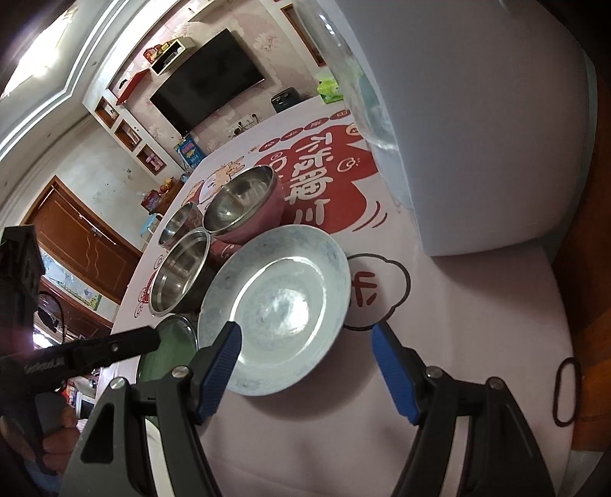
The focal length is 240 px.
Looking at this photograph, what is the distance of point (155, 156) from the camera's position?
2.113 metres

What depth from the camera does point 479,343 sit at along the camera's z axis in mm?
127

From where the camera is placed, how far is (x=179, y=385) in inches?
2.57

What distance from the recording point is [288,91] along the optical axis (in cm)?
147.5

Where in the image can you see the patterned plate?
(279, 314)

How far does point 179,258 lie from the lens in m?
0.353

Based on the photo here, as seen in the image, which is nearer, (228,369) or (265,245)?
(228,369)

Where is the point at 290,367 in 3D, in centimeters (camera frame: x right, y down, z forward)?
(-1.4, 8.9, 18.6)

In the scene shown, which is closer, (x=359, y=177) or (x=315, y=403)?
(x=315, y=403)

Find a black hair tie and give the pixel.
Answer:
(567,390)

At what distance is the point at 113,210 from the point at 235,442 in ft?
12.885

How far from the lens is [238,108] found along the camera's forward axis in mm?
1752

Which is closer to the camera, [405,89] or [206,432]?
[405,89]

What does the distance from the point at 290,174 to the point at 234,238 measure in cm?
17.8

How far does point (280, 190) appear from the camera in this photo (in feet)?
0.918

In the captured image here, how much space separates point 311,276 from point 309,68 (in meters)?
1.890

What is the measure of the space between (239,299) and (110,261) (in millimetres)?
3719

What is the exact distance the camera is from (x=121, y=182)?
2.727m

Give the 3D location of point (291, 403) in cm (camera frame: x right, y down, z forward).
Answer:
(-1.2, 11.8, 17.2)
